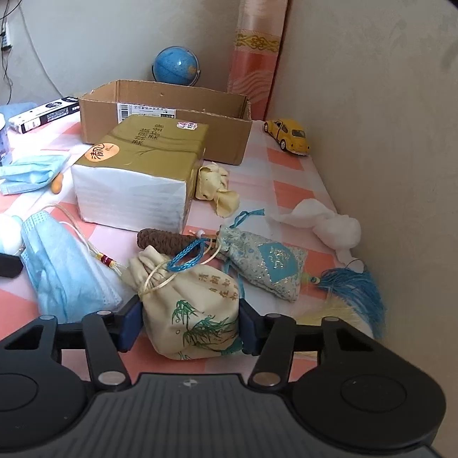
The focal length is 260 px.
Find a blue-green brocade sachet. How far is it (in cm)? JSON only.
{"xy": [272, 266], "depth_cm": 18.3}
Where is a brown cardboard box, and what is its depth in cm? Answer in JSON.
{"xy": [192, 99], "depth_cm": 38.7}
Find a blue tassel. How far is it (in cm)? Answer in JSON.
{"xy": [352, 286], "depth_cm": 19.7}
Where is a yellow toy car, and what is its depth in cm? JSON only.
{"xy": [288, 132], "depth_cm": 38.3}
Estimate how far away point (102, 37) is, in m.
0.980
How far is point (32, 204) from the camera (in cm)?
23.7
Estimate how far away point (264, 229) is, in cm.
24.3
